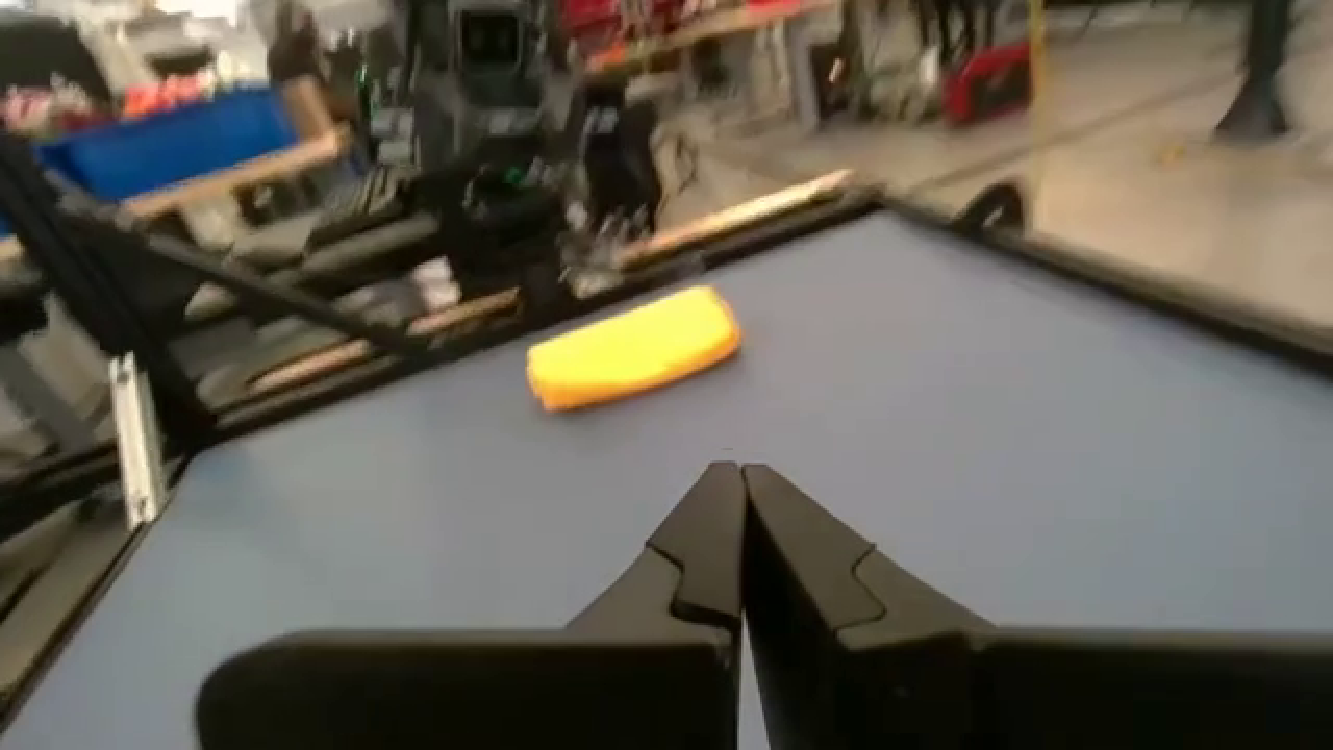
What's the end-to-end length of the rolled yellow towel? 17.9 centimeters
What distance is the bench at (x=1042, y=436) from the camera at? 38.6 centimeters
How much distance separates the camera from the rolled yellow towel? 55.5 centimeters
